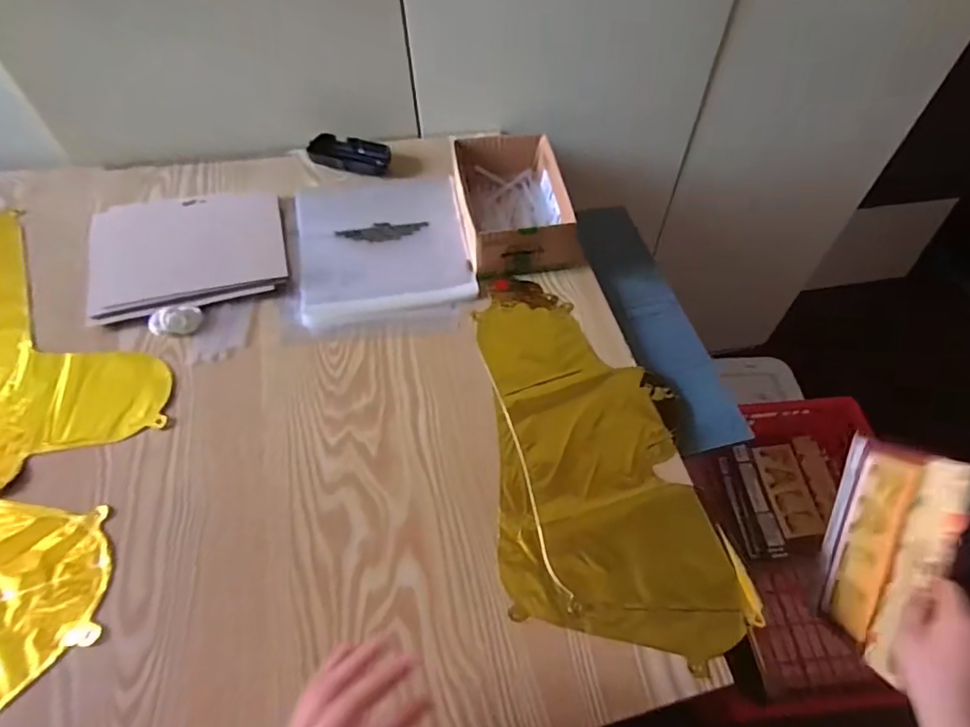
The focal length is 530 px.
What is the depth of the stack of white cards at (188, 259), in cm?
62.3
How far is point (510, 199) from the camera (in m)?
0.633
